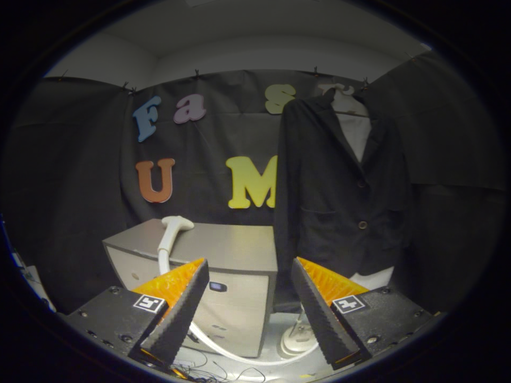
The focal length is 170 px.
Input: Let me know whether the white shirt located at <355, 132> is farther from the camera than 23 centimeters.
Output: Yes
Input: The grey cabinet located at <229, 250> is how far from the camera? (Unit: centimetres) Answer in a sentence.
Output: The grey cabinet located at <229, 250> has a depth from the camera of 42.5 centimeters.
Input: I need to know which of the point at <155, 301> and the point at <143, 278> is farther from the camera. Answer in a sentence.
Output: Between the point at <155, 301> and the point at <143, 278>, the more distant from the lens is the point at <143, 278>.
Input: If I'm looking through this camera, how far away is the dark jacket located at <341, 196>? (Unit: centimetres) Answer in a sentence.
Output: The depth of the dark jacket located at <341, 196> is 41.1 centimeters.
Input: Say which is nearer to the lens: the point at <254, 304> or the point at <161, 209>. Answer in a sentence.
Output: Of the two, the point at <254, 304> and the point at <161, 209>, the one nearest the camera is the point at <254, 304>.
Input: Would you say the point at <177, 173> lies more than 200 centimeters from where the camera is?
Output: No
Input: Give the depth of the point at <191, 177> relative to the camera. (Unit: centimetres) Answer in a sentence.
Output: The point at <191, 177> sits 97.7 centimeters from the camera.
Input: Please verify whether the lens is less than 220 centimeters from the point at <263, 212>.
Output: Yes
